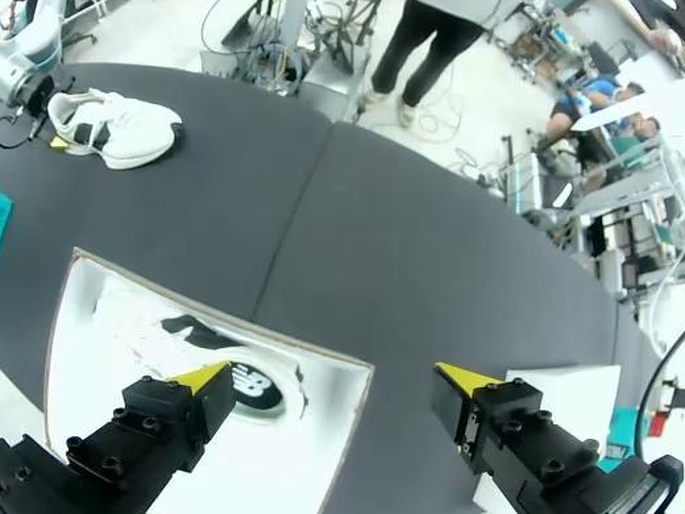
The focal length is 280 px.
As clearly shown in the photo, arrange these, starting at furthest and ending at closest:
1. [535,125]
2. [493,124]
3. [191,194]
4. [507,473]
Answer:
[535,125]
[493,124]
[191,194]
[507,473]

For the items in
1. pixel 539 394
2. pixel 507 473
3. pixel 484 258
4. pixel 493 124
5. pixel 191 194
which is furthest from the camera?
pixel 493 124

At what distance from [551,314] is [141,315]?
0.776 metres

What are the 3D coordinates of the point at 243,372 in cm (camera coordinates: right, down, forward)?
(-11.6, 13.5, 29.2)

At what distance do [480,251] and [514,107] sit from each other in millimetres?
2473

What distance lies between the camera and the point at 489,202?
1.696 ft

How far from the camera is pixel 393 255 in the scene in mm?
427

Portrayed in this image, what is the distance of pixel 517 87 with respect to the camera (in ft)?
7.011

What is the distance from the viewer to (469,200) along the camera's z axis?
49.9 centimetres

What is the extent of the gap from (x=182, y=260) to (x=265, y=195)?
0.153 metres

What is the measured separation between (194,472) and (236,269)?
0.315 meters

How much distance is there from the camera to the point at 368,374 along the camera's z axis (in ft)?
0.899

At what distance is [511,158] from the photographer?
1.649 metres

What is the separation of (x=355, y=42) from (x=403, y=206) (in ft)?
4.025

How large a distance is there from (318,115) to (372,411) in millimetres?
497

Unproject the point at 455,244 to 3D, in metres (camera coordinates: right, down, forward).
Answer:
(0.200, -0.023, 0.466)

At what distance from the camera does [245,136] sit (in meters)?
0.404

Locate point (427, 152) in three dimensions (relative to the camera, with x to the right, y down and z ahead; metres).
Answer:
(0.496, -0.612, 1.490)

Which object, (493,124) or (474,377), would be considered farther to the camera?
(493,124)

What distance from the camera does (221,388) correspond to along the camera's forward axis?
0.099 m

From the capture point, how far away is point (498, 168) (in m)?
1.653

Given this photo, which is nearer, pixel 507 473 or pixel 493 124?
pixel 507 473
